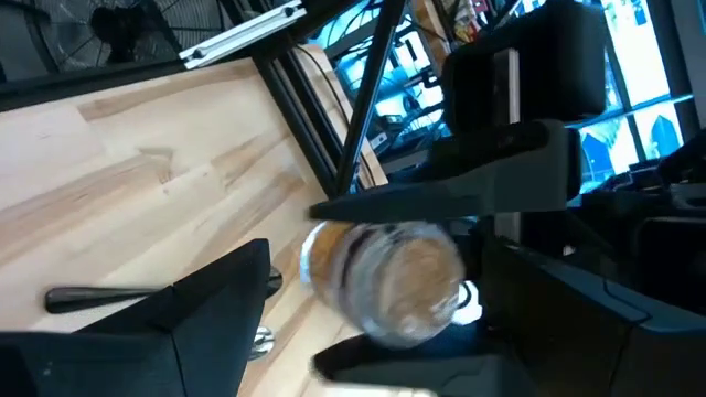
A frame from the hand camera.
**Question:** What distance is the small jar at (381, 269) from the camera at?
A) 9.8 cm
B) 19.0 cm
**Answer:** A

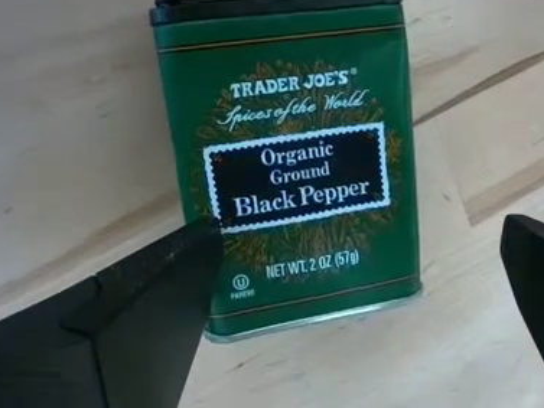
**Question:** What distance is the green box at (283, 54) from the camera at?
A) 19.1 cm
B) 9.9 cm
**Answer:** B

